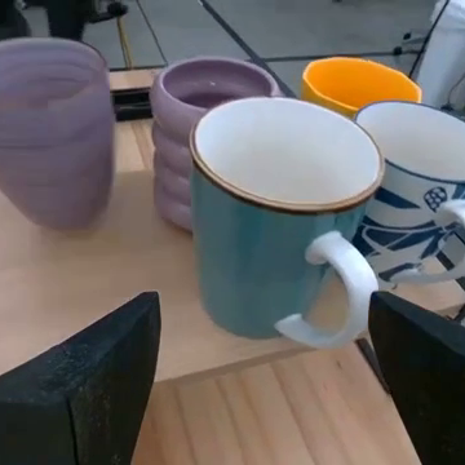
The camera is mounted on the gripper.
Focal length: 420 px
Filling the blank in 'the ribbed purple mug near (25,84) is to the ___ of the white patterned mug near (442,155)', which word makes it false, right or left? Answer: right
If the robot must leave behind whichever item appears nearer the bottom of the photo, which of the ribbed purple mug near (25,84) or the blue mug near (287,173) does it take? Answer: the ribbed purple mug
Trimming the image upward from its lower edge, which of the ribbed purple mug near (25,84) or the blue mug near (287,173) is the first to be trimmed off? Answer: the blue mug
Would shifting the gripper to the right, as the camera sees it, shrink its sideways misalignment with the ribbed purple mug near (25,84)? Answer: no
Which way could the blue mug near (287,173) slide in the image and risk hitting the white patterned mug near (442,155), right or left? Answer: right
